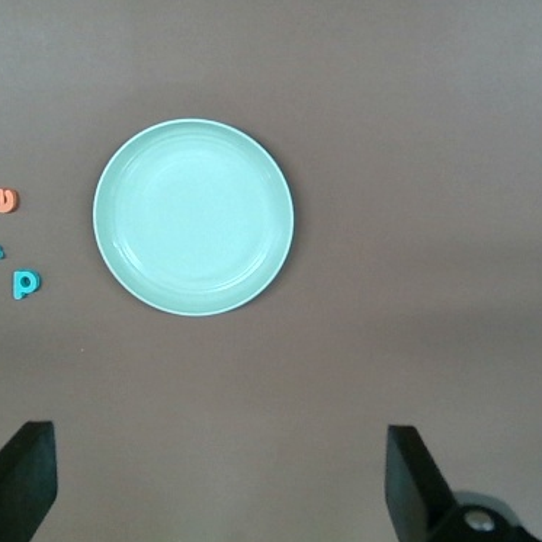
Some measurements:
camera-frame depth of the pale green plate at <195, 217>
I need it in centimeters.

Roughly 58.0 cm.

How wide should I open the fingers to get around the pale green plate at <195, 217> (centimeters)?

Roughly 20.0 cm.

